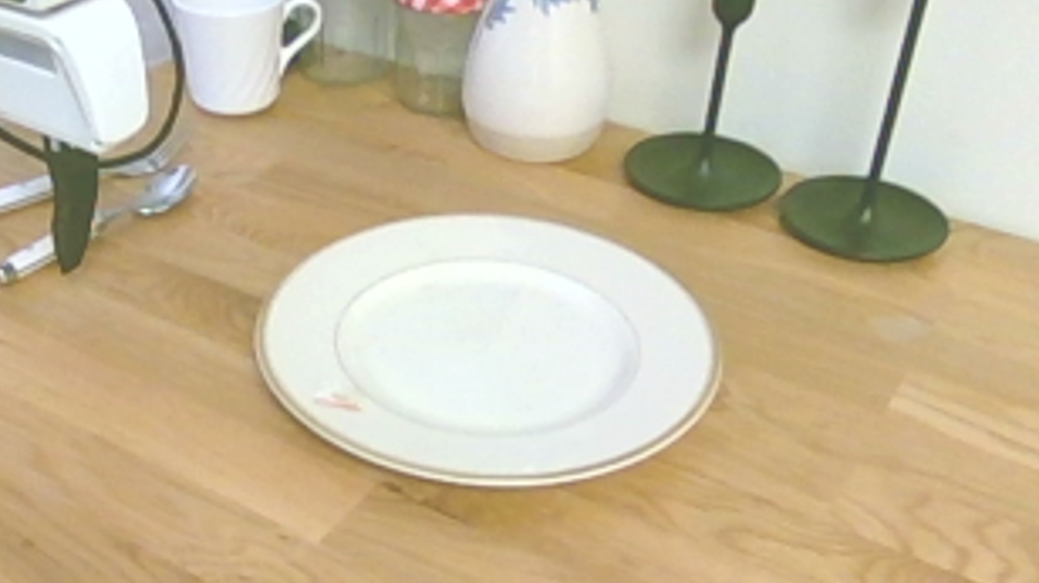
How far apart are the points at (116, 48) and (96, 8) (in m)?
0.02
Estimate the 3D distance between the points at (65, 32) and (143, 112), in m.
0.06
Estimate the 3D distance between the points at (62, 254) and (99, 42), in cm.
14.7
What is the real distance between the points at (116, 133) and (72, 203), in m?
0.07
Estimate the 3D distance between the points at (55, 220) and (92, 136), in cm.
8.6
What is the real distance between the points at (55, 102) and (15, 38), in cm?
3.8
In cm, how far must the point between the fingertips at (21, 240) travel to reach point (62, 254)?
5.0
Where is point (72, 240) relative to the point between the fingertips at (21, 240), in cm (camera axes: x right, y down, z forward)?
3.9, 0.5, -4.0
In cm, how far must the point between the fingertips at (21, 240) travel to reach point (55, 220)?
5.9
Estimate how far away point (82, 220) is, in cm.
75.3
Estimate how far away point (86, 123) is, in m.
0.67
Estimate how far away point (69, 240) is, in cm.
75.2
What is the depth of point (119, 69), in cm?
66.5
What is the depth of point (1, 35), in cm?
68.0
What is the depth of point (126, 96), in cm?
67.4
